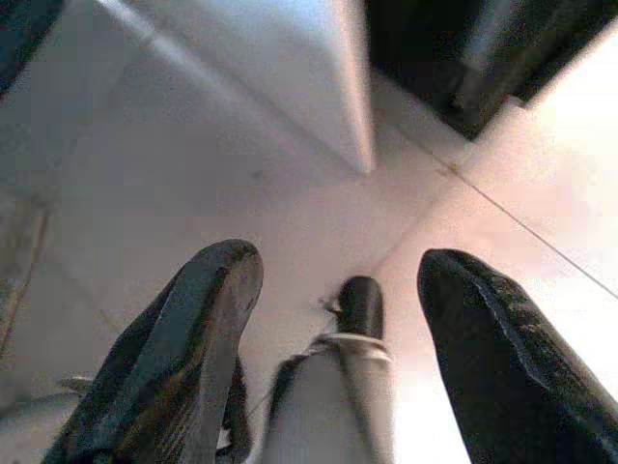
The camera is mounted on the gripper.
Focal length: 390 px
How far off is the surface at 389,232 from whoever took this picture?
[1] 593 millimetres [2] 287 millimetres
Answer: 1
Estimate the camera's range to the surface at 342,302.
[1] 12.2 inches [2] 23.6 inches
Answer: 2
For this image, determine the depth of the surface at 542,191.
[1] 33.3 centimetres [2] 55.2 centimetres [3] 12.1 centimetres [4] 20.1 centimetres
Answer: 2
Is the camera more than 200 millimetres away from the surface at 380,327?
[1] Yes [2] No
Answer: 1
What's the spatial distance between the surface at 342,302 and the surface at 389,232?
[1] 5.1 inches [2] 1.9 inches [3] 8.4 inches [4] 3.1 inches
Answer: 1
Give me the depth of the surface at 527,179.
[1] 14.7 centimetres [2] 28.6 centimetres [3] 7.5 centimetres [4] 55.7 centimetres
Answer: 4
